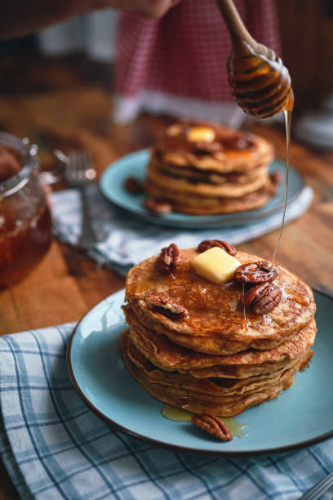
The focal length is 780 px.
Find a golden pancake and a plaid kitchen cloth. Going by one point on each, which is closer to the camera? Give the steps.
Golden pancake: pixel (216, 307), depth ≈ 53.4 cm
Plaid kitchen cloth: pixel (143, 234), depth ≈ 77.6 cm
Comparison: 53.4 < 77.6
Answer: golden pancake
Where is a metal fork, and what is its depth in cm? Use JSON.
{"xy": [82, 182], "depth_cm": 83.2}
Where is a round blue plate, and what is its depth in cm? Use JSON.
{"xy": [184, 220], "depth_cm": 76.7}
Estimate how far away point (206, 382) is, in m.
0.529
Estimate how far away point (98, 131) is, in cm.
106.7
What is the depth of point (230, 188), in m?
0.789
